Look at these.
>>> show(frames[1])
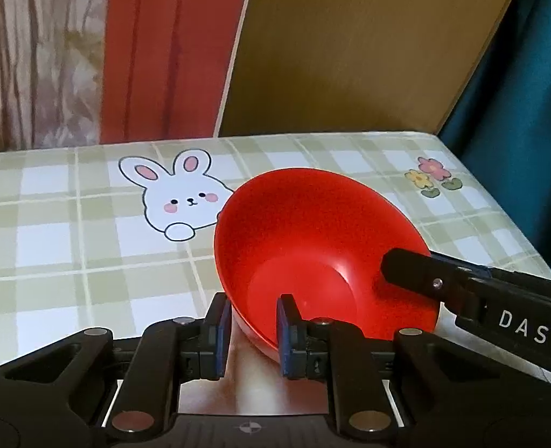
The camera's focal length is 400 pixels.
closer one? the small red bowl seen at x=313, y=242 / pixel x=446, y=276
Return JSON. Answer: {"value": "pixel x=446, y=276"}
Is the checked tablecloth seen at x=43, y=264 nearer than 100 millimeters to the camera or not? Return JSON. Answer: {"value": false}
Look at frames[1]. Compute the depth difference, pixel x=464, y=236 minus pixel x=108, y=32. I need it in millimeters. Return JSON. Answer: {"value_mm": 85}
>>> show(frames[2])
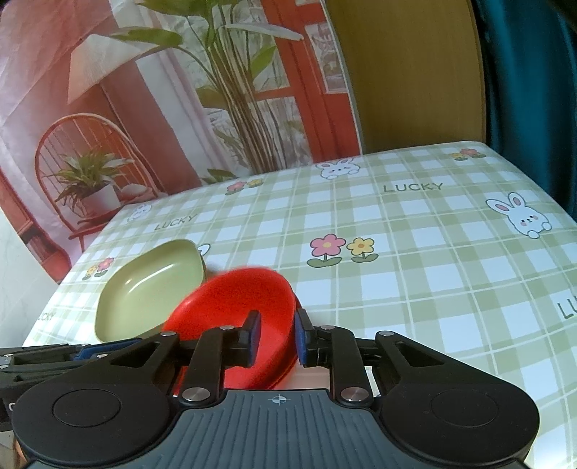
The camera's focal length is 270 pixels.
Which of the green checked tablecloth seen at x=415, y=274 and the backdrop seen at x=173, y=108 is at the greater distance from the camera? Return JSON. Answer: {"value": "backdrop"}
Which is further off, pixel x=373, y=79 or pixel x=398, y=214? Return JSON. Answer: {"value": "pixel x=373, y=79"}
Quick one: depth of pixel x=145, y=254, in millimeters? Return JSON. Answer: {"value_mm": 331}
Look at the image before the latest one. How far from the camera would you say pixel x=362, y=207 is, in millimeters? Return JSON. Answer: {"value_mm": 216}
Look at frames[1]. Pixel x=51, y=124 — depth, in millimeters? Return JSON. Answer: {"value_mm": 291}
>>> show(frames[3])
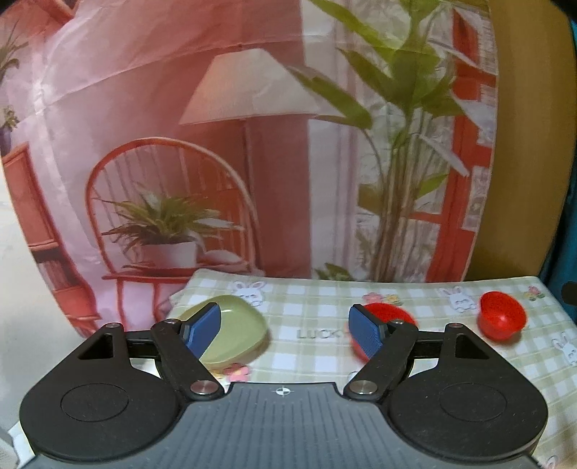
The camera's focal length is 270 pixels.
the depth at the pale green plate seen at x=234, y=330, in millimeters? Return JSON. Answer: {"value_mm": 456}
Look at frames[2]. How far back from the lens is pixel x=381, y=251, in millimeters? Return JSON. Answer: {"value_mm": 277}
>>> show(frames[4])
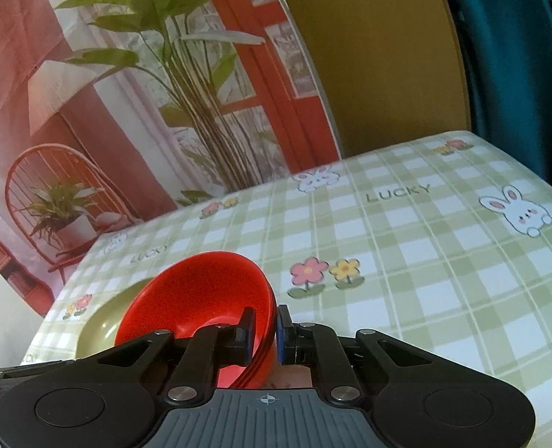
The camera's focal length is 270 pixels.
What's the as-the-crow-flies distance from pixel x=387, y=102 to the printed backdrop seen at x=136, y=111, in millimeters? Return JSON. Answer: {"value_mm": 486}
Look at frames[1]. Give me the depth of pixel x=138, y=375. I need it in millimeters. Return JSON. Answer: {"value_mm": 73}
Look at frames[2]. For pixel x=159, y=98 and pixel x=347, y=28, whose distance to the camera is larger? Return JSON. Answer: {"value": "pixel x=159, y=98"}
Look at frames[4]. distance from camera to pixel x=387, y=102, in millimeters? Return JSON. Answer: {"value_mm": 467}
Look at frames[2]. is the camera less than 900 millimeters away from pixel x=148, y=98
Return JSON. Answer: {"value": true}
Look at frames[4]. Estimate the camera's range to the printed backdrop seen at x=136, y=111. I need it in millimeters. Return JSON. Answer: {"value_mm": 474}
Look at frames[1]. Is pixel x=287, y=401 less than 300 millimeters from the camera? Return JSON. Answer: {"value": true}
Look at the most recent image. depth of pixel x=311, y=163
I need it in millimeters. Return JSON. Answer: {"value_mm": 540}
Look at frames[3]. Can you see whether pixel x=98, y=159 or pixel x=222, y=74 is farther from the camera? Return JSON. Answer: {"value": "pixel x=98, y=159"}
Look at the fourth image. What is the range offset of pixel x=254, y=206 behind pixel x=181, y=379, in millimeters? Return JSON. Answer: {"value_mm": 397}
